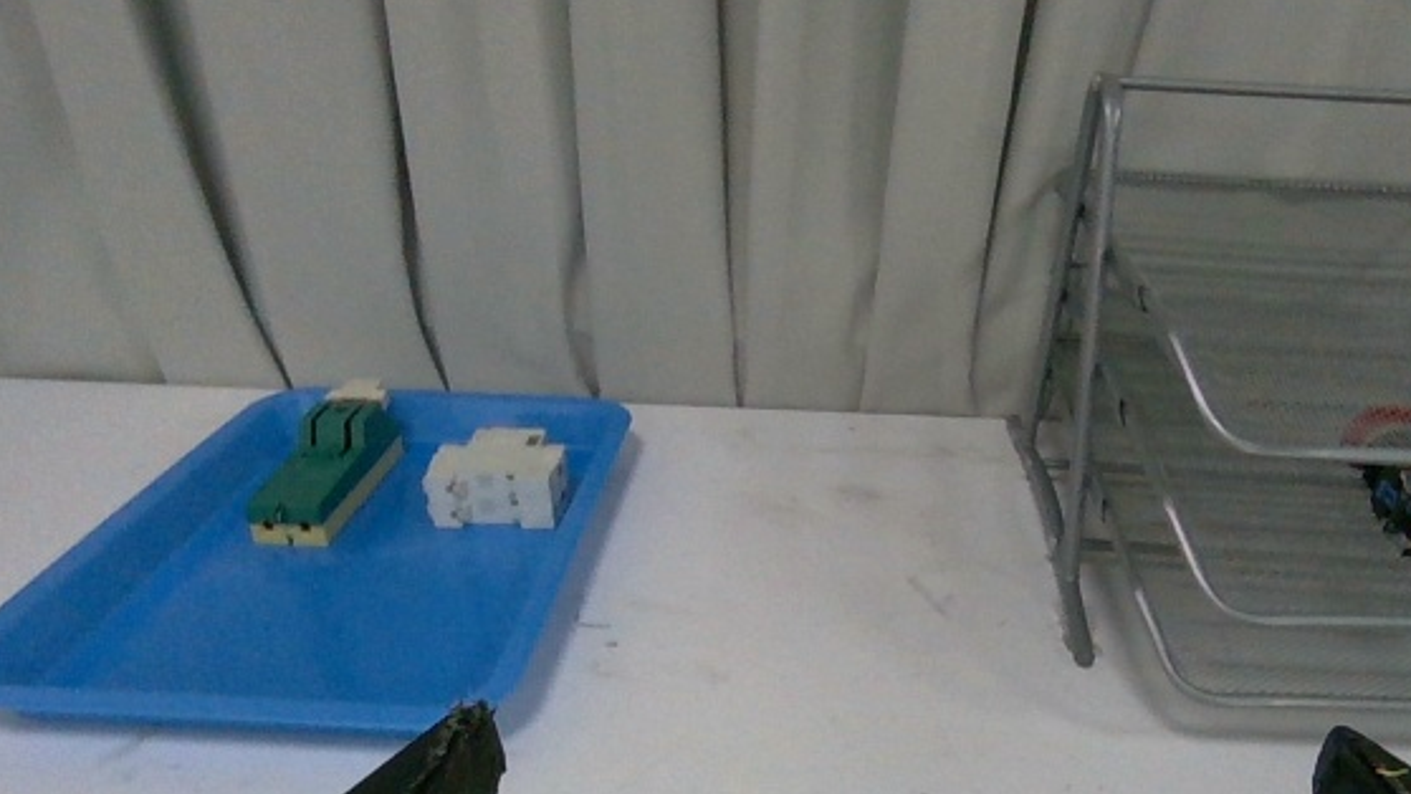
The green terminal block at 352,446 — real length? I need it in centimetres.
12 centimetres.
